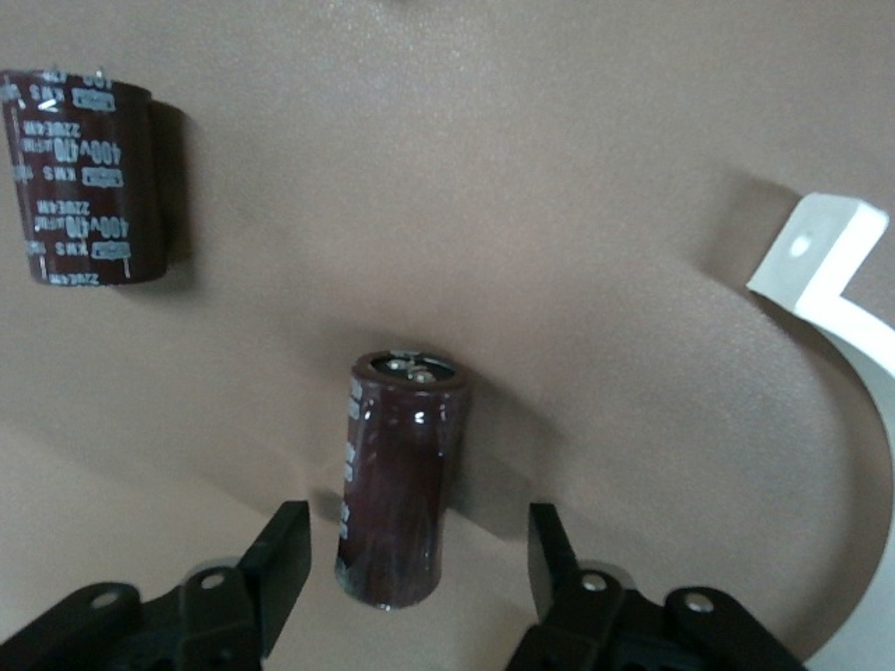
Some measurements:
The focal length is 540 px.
Can u tell how long the dark brown electrolytic capacitor at (404, 475) is
Roughly is fine. Answer: 0.07 m
Estimate how far from the lens the dark brown electrolytic capacitor at (404, 475) is. Roughly is fine. Answer: 0.13 m
I'm wondering whether the dark brown electrolytic capacitor at (404, 475) is less wide than 0.04 m. Reply YES or NO. Answer: YES
